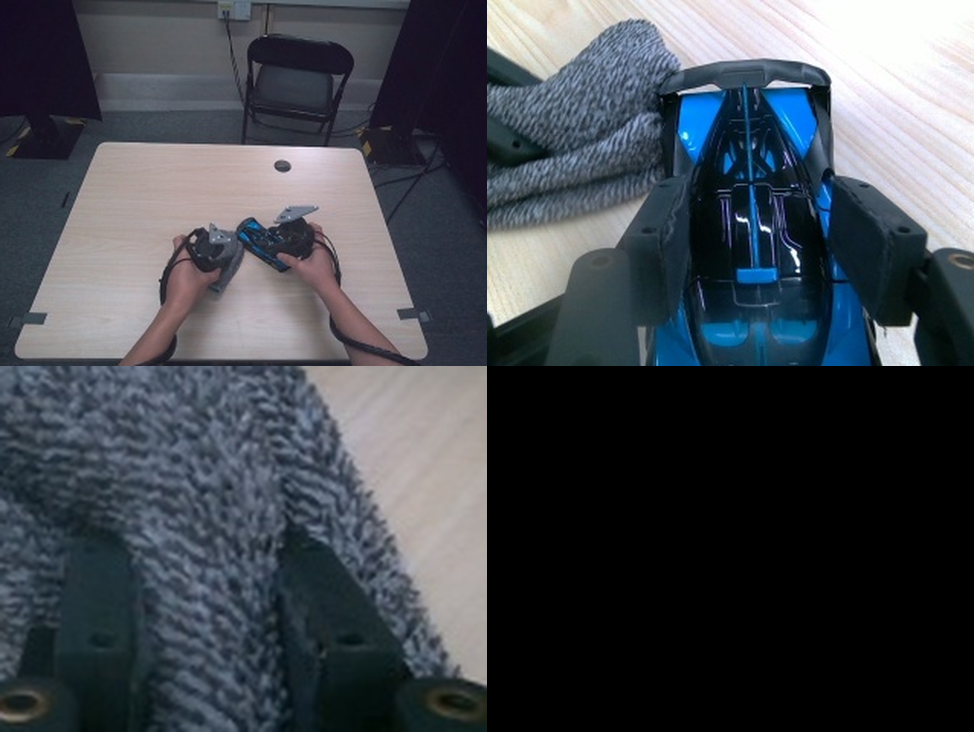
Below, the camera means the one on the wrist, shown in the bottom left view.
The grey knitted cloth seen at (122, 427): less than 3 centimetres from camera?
No
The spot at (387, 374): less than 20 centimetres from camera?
Yes
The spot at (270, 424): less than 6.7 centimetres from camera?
No
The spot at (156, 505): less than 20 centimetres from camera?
Yes
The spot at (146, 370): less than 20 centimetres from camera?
Yes
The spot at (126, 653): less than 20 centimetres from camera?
Yes
